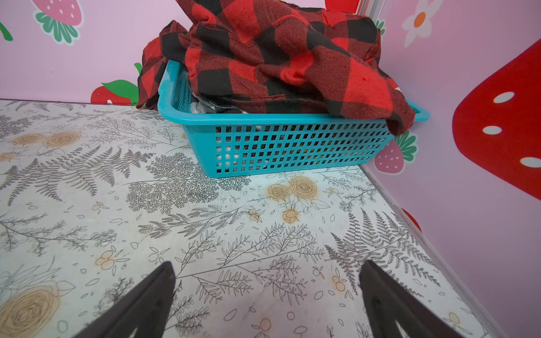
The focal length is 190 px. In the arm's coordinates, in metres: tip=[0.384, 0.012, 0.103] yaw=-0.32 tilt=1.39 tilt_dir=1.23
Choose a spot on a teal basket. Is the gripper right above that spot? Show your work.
Teal basket: at (292, 146)
Where the gripper would land: (250, 332)
Gap right in the picture ~ 0.039 m
Gap up in the picture ~ 0.167 m
Picture right, in the arm's axes = (cos(yaw), sin(yaw)) = (cos(-0.32), sin(-0.32)) = (0.949, -0.315)
Picture up, in the arm's axes = (-sin(yaw), cos(yaw)) = (0.315, 0.949)
Move = gap right * picture right + gap up * picture up = 0.039 * (0.949, -0.315) + 0.167 * (0.315, 0.949) = (0.090, 0.146) m
Goal = tip + move = (0.384, 0.012) + (0.090, 0.146) = (0.474, 0.158) m
Length of the move = sqrt(0.090**2 + 0.146**2) = 0.172 m
Lined up (within 0.02 m)? 0.172 >= 0.02, so no
